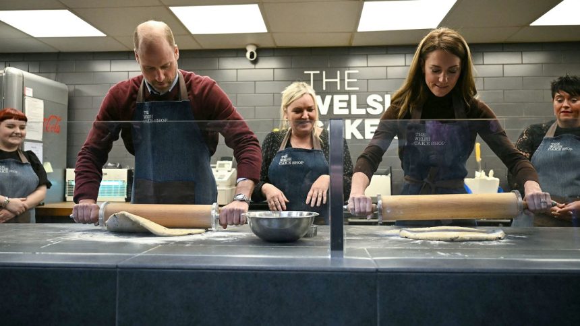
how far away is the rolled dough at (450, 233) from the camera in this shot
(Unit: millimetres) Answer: 1703 mm
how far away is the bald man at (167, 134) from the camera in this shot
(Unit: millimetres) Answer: 1913 mm
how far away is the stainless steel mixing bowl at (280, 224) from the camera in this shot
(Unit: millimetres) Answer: 1604 mm
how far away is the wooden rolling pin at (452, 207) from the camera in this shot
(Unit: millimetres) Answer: 1757 mm
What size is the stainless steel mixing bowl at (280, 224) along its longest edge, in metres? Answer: 0.184 m
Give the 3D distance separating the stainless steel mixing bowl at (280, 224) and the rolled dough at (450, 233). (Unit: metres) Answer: 0.528 m
